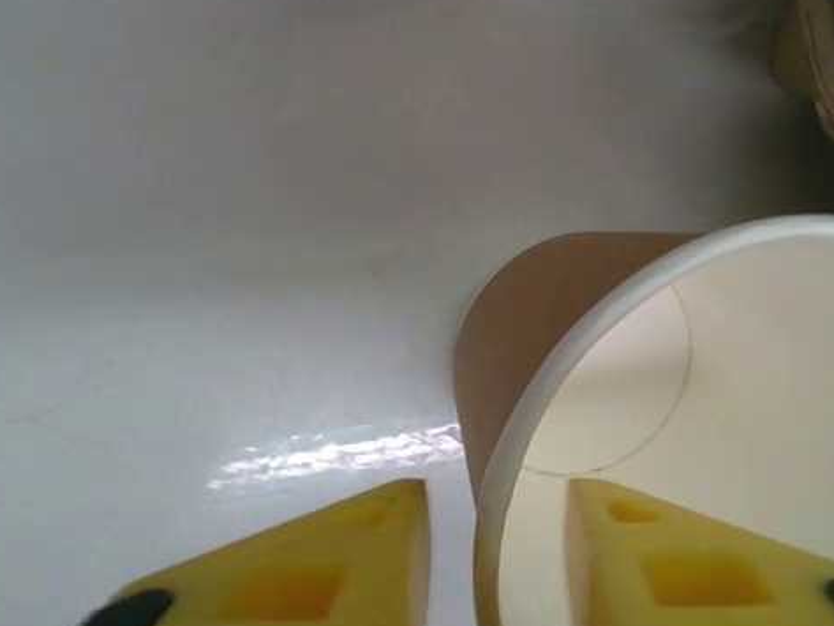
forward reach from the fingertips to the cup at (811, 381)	4.3 cm
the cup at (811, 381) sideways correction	right by 6.2 cm
